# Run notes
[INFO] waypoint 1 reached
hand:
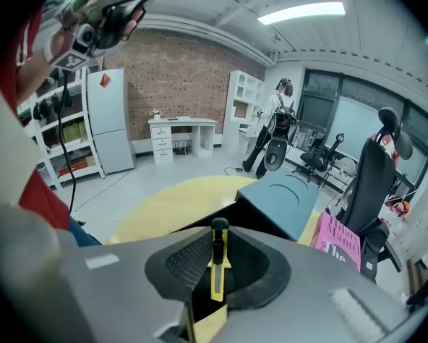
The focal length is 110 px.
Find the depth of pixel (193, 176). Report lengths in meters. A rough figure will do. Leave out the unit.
1.6
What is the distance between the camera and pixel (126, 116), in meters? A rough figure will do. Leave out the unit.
1.4
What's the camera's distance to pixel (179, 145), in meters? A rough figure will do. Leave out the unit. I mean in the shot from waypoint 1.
2.3
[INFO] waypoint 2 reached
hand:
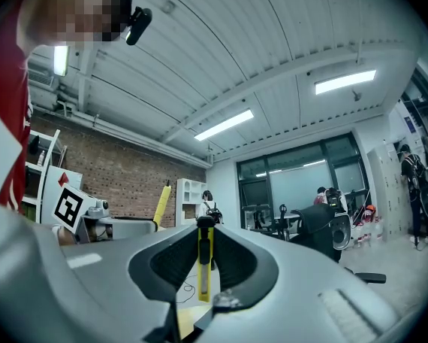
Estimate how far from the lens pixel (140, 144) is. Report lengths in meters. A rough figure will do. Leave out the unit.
2.1
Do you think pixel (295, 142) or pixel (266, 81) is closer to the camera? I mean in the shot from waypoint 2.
pixel (266, 81)
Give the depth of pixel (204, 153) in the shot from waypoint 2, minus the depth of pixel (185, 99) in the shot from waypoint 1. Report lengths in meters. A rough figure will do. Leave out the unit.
1.7
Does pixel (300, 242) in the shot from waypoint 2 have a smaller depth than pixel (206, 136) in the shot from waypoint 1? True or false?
True
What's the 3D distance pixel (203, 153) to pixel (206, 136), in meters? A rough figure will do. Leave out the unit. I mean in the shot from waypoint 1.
0.4
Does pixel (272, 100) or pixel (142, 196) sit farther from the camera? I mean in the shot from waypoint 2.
pixel (142, 196)
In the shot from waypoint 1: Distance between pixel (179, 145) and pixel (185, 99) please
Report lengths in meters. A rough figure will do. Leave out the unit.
1.0
